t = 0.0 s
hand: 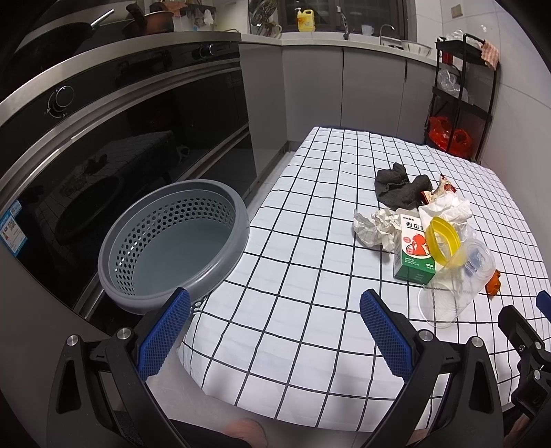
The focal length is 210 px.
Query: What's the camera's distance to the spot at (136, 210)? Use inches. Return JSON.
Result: {"result_in": 13.9}
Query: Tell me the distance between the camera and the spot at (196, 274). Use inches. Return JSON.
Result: {"result_in": 8.9}
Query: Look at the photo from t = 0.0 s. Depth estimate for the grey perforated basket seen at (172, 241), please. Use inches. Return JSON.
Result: {"result_in": 17.0}
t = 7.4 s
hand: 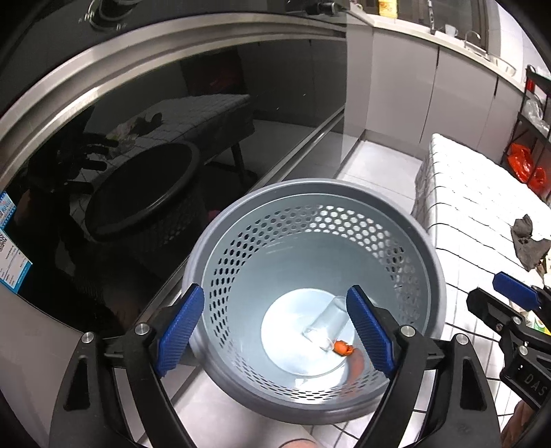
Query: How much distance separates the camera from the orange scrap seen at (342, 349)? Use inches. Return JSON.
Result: {"result_in": 13.3}
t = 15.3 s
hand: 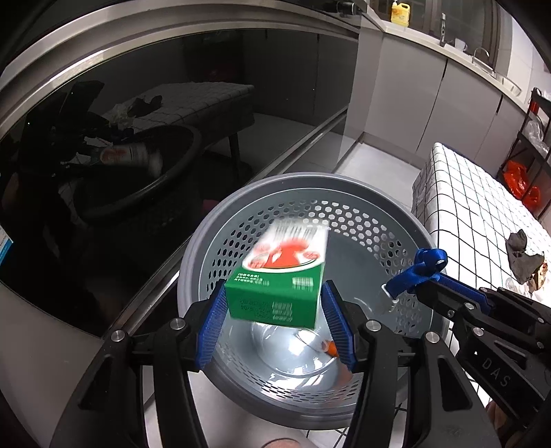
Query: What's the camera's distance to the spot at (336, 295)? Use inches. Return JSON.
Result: {"result_in": 4.0}
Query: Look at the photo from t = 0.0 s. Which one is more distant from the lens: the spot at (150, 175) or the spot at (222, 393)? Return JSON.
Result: {"result": "spot at (150, 175)"}
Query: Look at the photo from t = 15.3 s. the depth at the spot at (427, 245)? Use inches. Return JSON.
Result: {"result_in": 7.5}
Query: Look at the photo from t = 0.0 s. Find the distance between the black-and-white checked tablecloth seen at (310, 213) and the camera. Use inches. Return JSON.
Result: {"result_in": 12.7}
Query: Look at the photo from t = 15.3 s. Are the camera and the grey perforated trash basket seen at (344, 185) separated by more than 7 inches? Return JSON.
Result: {"result": true}
